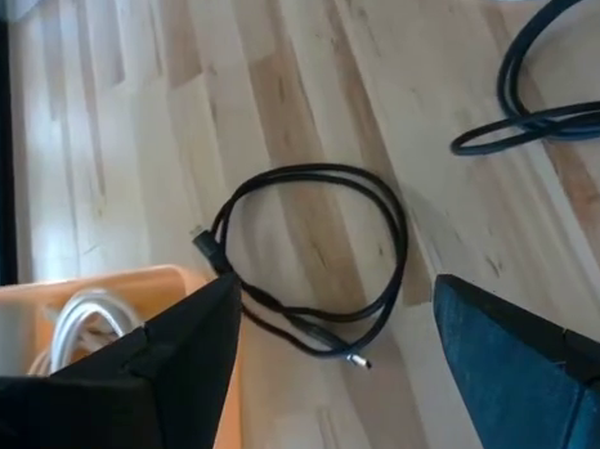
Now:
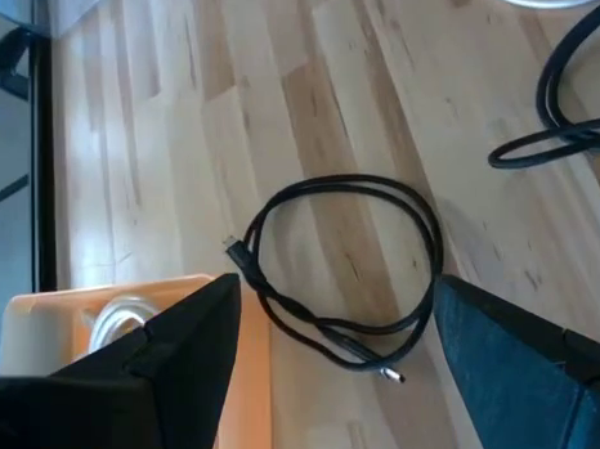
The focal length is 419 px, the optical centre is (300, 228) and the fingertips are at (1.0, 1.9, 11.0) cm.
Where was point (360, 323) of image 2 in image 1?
[328, 311]
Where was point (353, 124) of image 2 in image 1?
[320, 113]
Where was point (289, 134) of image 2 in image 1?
[256, 123]
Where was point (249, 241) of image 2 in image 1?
[216, 231]
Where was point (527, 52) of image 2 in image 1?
[489, 42]
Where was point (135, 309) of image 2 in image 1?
[100, 302]
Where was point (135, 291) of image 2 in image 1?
[100, 283]
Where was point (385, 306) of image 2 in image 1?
[352, 294]
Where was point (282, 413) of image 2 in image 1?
[251, 402]
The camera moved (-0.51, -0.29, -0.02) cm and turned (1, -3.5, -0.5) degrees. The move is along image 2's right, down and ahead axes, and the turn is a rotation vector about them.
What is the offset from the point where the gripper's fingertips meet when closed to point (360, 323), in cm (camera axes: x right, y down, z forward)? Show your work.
Match in image 1: (328, 311)
Lens distortion: small
With the camera's turn undone = (328, 311) rotated by (-1, 3.5, 0.5) degrees = (353, 320)
Shift in x = 353 - 360 = -7 px, too small to triangulate
Estimated depth ≈ 28.6 cm
Right of the camera = (x - centre x) · depth / focal length = (360 - 300) · 28.6 / 419 = 4.1 cm
Down from the camera = (y - centre y) · depth / focal length = (323 - 228) · 28.6 / 419 = 6.5 cm
Offset = (right, down, depth) - fingertips = (4.1, 6.5, 28.6) - (1.0, 1.9, 11.0) = (3.1, 4.6, 17.6) cm
Between the fingers? no
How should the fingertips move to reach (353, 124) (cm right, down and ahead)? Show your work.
Match in image 1: (320, 113)
Lens distortion: small
With the camera's turn undone = (320, 113) rotated by (-1, 3.5, 0.5) degrees = (347, 121)
Shift in x = 347 - 353 = -6 px, too small to triangulate
Estimated depth ≈ 32.2 cm
Right of the camera = (x - centre x) · depth / focal length = (353 - 300) · 32.2 / 419 = 4.1 cm
Down from the camera = (y - centre y) · depth / focal length = (124 - 228) · 32.2 / 419 = -8.0 cm
Offset = (right, down, depth) - fingertips = (4.1, -8.0, 32.2) - (1.0, 1.9, 11.0) = (3.1, -9.9, 21.2) cm
Between the fingers? no
